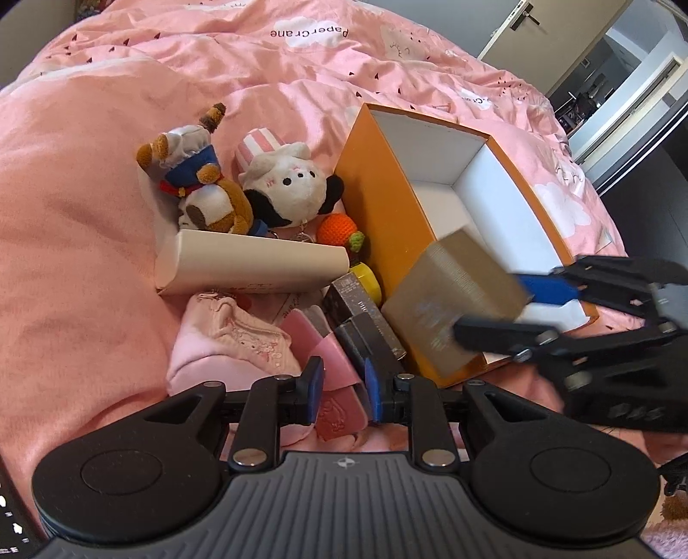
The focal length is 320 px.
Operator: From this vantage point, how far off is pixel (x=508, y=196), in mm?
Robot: Close to 386 mm.
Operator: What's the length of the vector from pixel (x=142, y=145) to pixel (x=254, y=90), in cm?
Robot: Straight line: 19.5 cm.
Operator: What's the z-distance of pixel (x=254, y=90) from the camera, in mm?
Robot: 332 mm from the camera.
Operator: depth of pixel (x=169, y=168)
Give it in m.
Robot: Roughly 0.210 m.
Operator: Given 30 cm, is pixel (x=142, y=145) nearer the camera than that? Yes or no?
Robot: yes
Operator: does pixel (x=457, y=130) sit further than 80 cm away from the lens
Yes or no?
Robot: no
